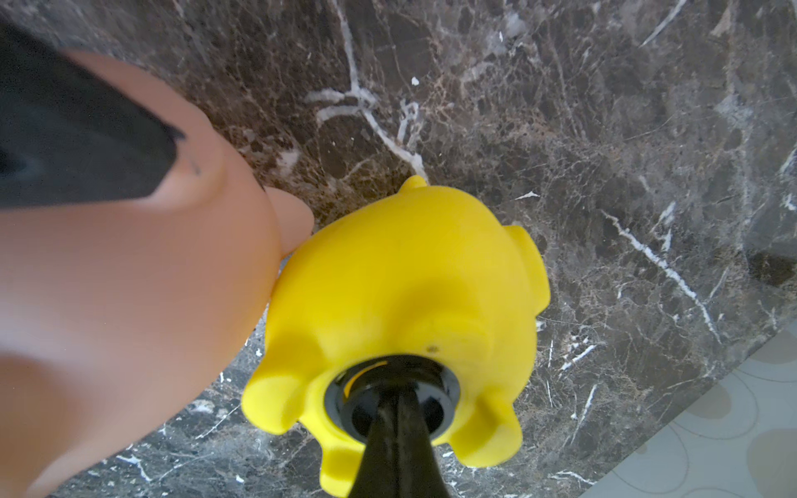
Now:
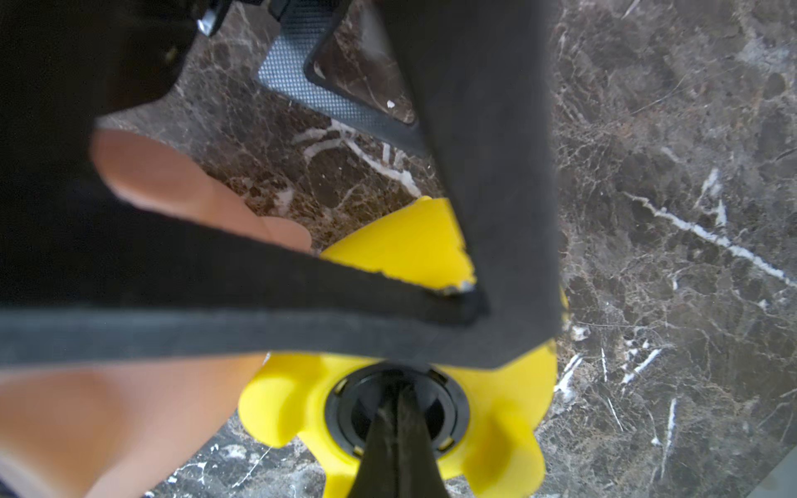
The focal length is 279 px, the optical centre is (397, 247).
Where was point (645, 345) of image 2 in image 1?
[585, 341]
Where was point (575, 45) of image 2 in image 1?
[594, 63]
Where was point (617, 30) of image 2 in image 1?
[632, 57]
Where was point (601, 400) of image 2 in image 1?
[541, 381]
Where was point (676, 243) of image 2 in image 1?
[629, 260]
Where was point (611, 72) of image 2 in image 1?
[617, 96]
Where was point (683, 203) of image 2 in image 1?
[642, 227]
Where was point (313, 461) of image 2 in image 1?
hidden
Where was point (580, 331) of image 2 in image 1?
[539, 324]
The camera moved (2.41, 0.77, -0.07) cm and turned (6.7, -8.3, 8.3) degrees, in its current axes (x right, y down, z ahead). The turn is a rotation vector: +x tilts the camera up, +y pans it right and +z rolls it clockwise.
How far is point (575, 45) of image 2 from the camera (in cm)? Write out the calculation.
Match in image 1: (594, 63)
Lens distortion: small, but non-square pixels can throw off triangulation
Depth by eye ≈ 16.2 cm
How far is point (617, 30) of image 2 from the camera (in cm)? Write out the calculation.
Match in image 1: (632, 57)
Lens distortion: small, but non-square pixels can throw off triangulation
Depth by eye ≈ 16.4 cm
